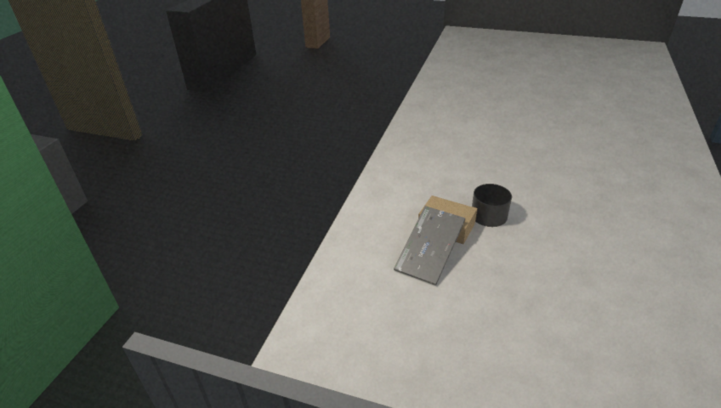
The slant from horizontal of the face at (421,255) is 18°.
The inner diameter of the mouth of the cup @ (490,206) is 7.6 cm.
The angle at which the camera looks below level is 38°.
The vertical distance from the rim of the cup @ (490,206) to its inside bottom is 5.1 cm.
